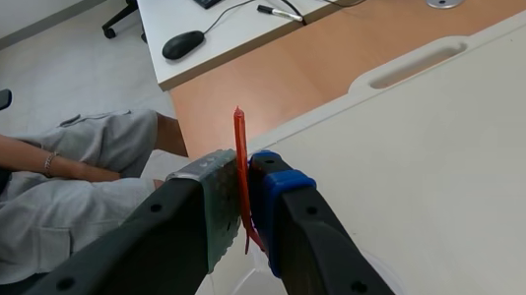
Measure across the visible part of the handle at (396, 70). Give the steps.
Real size ≈ 12.9 cm
Edge pixels: (349, 92), (467, 38)
Size in pixels = √((467 − 349)² + (92 − 38)²) = 130 px
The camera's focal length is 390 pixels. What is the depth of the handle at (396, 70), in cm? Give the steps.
Distance from the camera = focal length × real size ÷ size in pixels = 390 × 12.9 ÷ 130 = 38.7 cm
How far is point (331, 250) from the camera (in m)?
0.074
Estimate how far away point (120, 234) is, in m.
0.078
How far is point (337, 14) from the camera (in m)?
0.838
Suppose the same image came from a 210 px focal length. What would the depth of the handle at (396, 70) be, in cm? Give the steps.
Distance from the camera = focal length × real size ÷ size in pixels = 210 × 12.9 ÷ 130 = 20.8 cm
